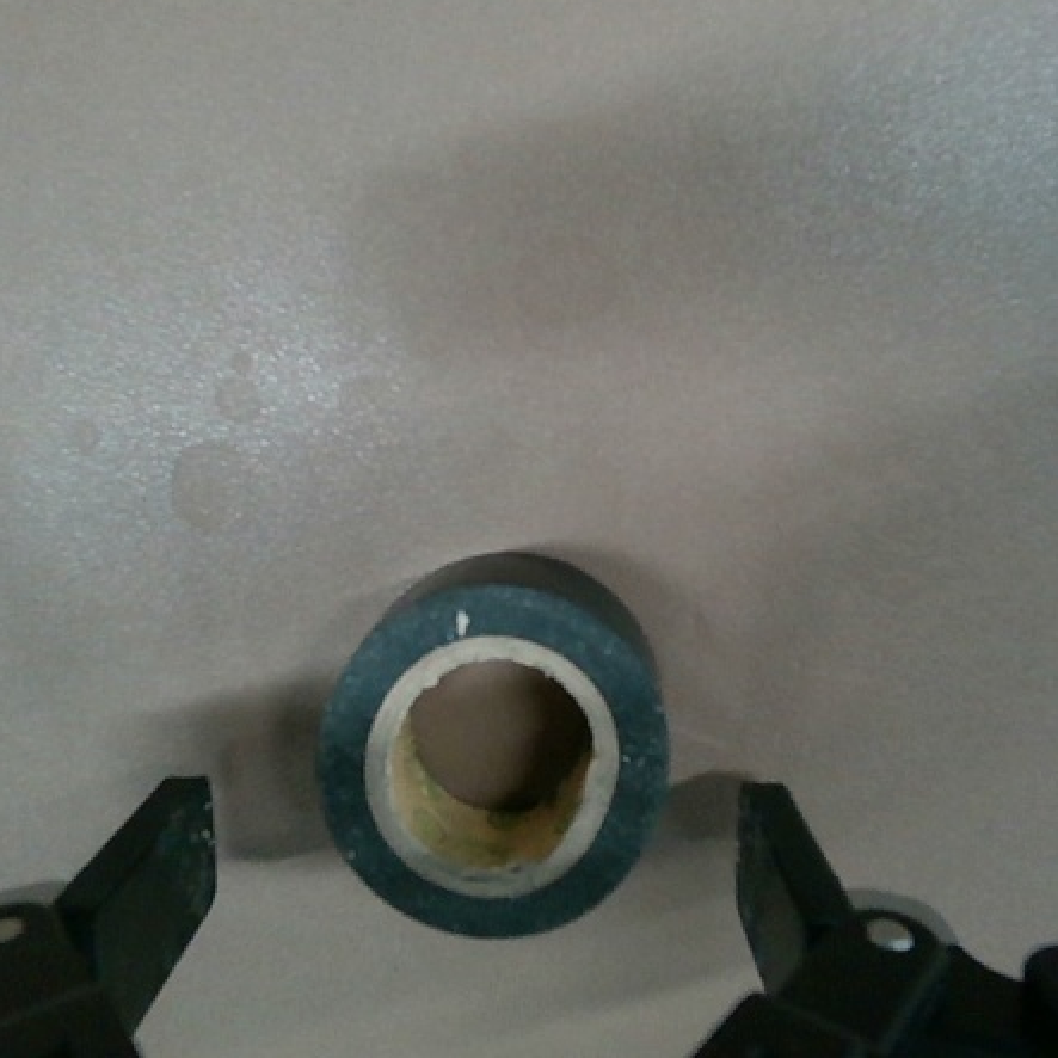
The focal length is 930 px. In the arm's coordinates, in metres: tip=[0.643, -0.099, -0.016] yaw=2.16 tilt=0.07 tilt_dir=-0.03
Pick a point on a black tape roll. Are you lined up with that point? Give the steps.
Black tape roll: pixel (464, 868)
Where the gripper would land: (474, 844)
Error right in the picture ≈ 0.002 m
Error up in the picture ≈ 0.012 m (as if seen from straight overhead; perspective puts the point's pixel below the landing spot)
Picture right, in the arm's axes = (cos(yaw), sin(yaw)) = (cos(2.16), sin(2.16)) = (-0.556, 0.831)
Picture up, in the arm's axes = (-sin(yaw), cos(yaw)) = (-0.831, -0.556)
Move = error right × picture right + error up × picture up = 0.002 × (-0.556, 0.831) + 0.012 × (-0.831, -0.556) = (-0.011, -0.005) m
Target = tip + move = (0.643, -0.099) + (-0.011, -0.005) = (0.632, -0.104) m
Distance to move = √((-0.011)² + (-0.005)²) = 0.012 m
Lined up (within 0.02 m)? 0.012 < 0.02, so yes
